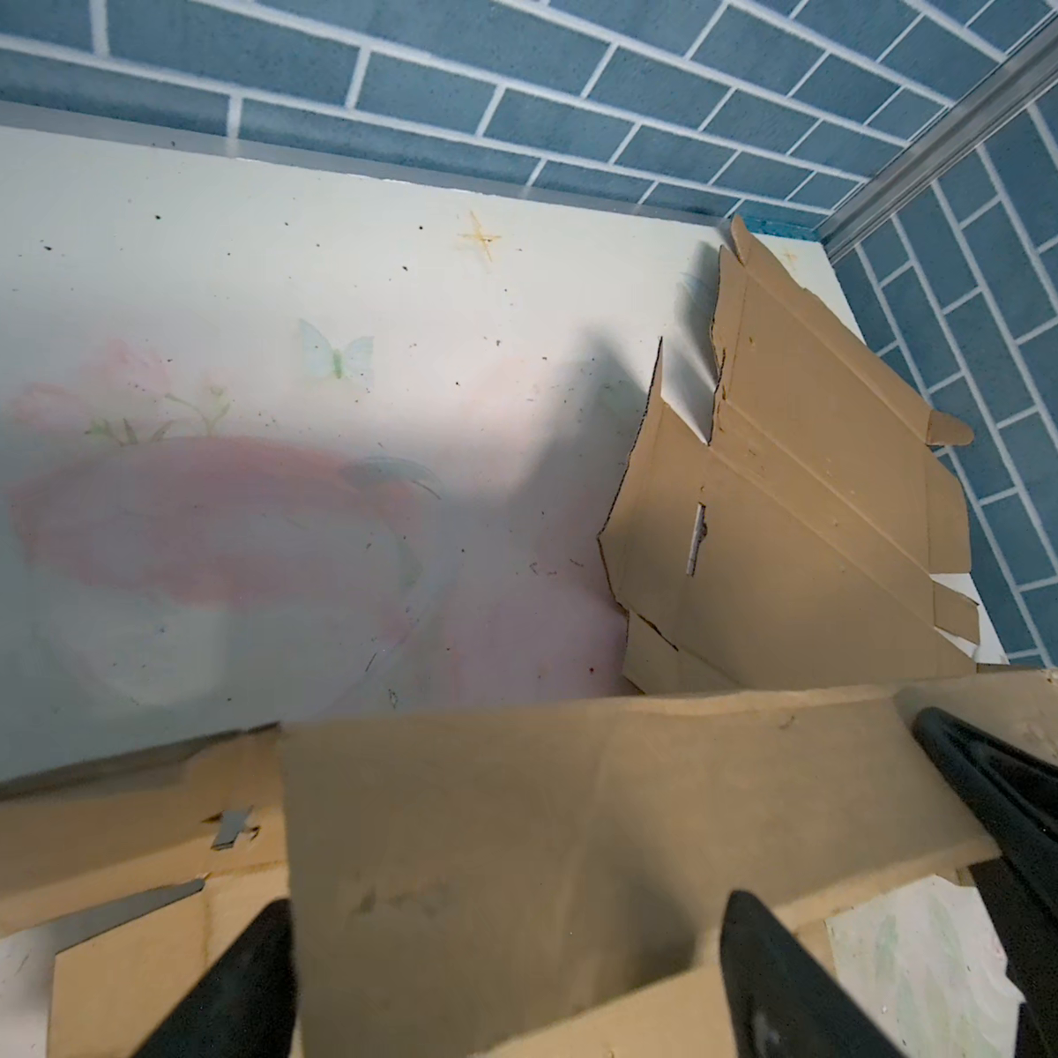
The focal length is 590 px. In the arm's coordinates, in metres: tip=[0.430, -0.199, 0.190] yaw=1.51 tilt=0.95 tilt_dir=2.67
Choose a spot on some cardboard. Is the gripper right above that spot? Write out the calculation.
Cardboard: at (573, 912)
Going straight down, the gripper lands at: (501, 922)
Error right in the picture ≈ 0.010 m
Error up in the picture ≈ 0.001 m
Picture right, in the arm's axes = (cos(yaw), sin(yaw)) = (cos(1.51), sin(1.51)) = (0.061, 0.998)
Picture up, in the arm's axes = (-sin(yaw), cos(yaw)) = (-0.998, 0.061)
Move = error right × picture right + error up × picture up = 0.010 × (0.061, 0.998) + 0.001 × (-0.998, 0.061) = (0.000, 0.010) m
New position = tip + move = (0.430, -0.199) + (0.000, 0.010) = (0.430, -0.189) m
Distance to move = √(0.000² + 0.010²) = 0.010 m
Lined up (within 0.02 m)? 0.010 < 0.02, so yes
